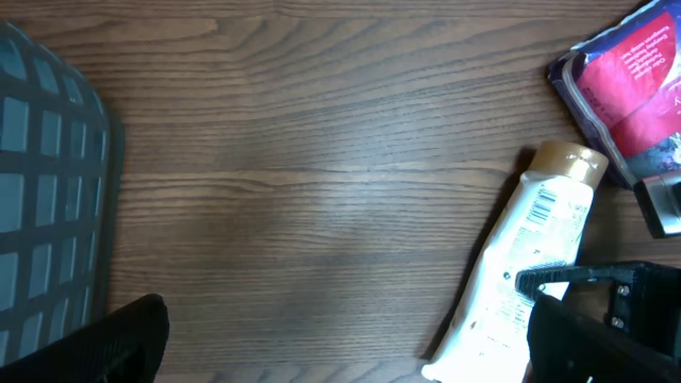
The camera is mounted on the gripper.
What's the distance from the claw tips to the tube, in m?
Something like 0.225 m.
